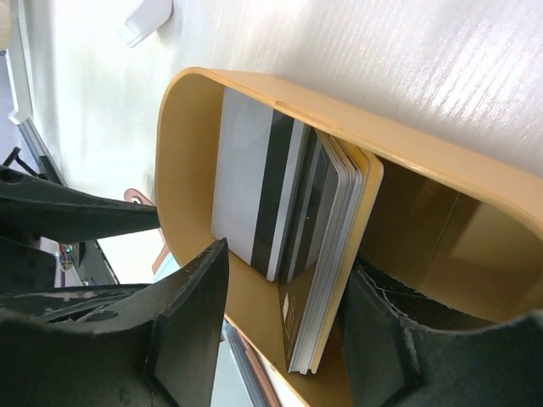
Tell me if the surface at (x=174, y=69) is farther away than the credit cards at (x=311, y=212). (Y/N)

Y

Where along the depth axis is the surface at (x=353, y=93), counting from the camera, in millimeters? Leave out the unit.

148

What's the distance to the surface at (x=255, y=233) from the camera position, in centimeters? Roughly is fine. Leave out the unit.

18

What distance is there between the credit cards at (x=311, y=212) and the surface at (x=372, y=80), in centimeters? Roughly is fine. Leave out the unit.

6

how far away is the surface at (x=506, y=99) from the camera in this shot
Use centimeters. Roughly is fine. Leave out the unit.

11

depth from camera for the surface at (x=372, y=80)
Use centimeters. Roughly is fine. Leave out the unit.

14

